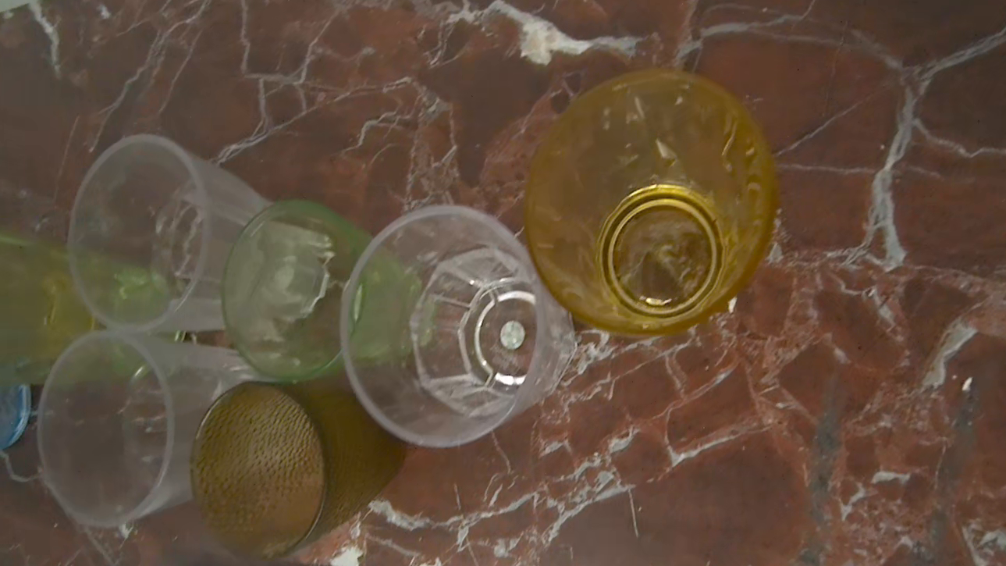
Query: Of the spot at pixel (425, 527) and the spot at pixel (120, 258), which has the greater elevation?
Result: The spot at pixel (120, 258).
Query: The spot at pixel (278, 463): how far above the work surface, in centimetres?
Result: About 7.8 centimetres.
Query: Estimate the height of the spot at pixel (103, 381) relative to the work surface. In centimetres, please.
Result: About 7.2 centimetres.
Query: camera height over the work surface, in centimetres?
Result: About 26.8 centimetres.
